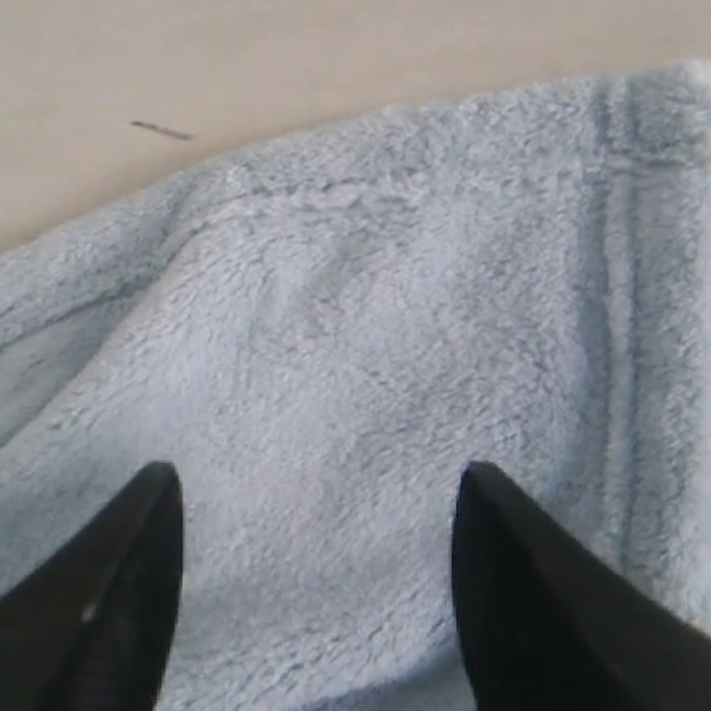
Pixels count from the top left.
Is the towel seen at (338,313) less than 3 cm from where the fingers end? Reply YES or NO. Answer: NO
